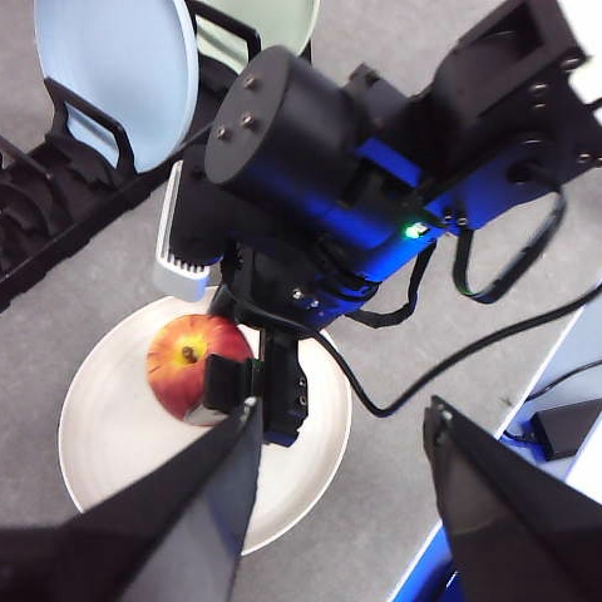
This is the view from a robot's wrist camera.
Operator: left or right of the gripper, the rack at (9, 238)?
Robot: Left
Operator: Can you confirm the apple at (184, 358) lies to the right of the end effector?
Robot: No
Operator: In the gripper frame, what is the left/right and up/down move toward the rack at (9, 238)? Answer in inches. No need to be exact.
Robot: Left 11 inches and down 2 inches
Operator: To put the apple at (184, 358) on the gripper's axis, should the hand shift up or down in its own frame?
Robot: Down
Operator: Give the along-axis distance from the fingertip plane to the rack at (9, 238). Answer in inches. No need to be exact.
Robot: 14 inches
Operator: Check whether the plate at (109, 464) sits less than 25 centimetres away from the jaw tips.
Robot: No
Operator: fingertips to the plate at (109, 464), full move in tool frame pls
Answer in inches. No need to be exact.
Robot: Left 6 inches, down 7 inches and forward 8 inches
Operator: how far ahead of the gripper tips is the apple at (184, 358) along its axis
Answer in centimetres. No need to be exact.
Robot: 21 centimetres
